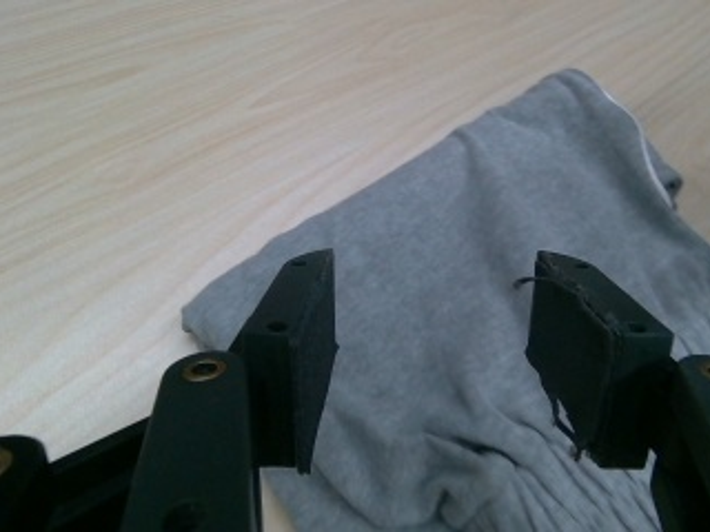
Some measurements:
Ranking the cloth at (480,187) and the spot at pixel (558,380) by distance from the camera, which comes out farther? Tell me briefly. It would be the cloth at (480,187).
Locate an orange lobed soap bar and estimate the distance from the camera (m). I can't tell, because I don't see any orange lobed soap bar.
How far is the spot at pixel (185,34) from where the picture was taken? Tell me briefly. The spot at pixel (185,34) sits about 0.289 m away.
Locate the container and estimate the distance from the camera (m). I don't see the container anywhere in the frame.
